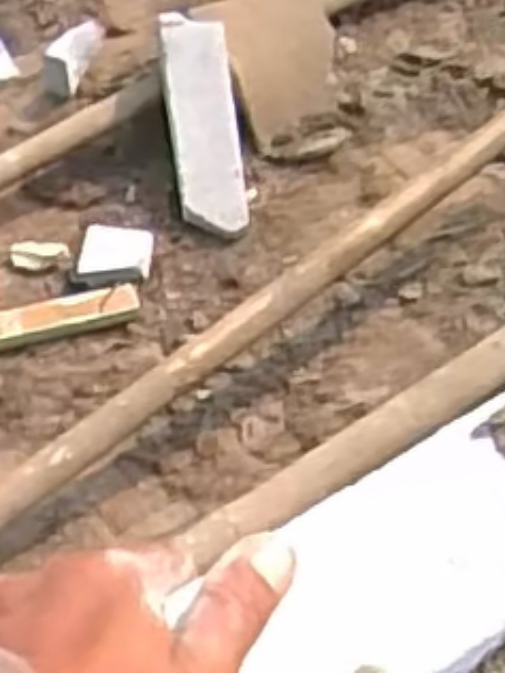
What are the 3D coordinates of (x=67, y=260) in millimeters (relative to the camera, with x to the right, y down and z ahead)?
(-216, -88, 1479)

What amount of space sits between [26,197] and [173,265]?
0.669 feet

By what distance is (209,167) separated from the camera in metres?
1.504

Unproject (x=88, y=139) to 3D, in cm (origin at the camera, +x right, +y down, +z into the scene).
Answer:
(-19.9, -23.9, 153.3)

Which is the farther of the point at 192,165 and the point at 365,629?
the point at 192,165

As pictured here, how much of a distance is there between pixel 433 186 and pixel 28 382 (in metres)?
0.474

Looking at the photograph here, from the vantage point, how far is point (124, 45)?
166.4cm

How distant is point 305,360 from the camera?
1.397 m

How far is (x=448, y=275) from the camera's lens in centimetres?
145.9

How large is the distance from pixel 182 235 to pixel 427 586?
41.78 inches

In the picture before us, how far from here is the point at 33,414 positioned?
1.348 metres

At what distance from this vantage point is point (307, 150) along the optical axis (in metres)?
1.574

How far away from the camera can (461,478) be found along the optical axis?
1.660ft

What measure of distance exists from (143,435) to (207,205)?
310mm

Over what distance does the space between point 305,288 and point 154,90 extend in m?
0.393

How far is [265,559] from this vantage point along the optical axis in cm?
47.0

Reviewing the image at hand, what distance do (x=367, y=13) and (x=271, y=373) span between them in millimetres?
589

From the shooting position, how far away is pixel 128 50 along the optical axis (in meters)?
1.659

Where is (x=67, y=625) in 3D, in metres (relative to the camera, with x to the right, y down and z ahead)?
(-0.062, 0.095, 0.428)
